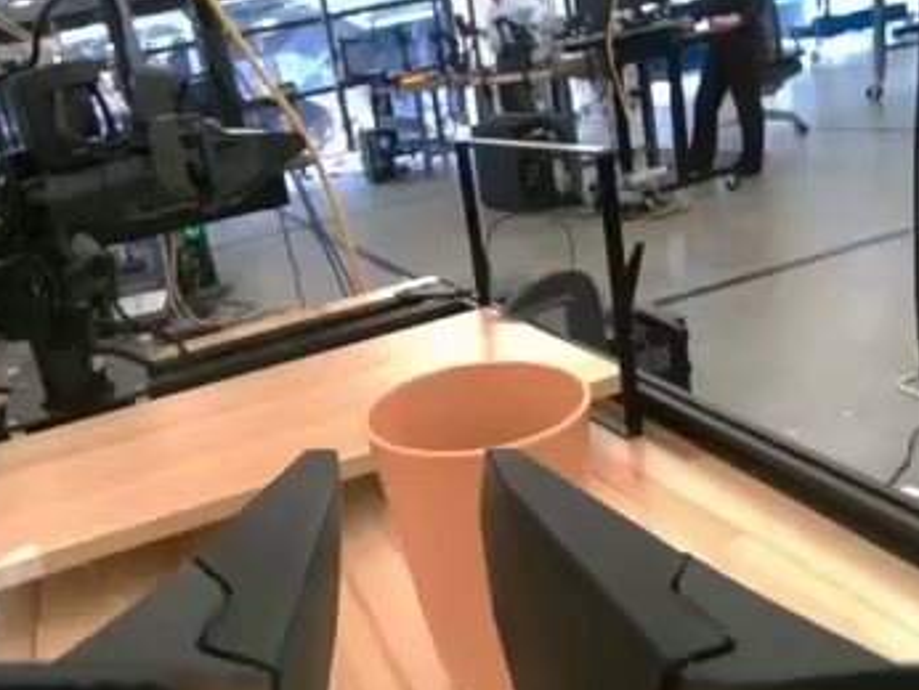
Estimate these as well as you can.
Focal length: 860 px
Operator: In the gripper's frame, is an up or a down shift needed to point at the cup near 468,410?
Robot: down
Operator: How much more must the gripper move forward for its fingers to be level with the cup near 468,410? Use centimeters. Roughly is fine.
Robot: 23 cm
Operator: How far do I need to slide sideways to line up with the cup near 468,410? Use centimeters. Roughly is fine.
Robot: 4 cm right
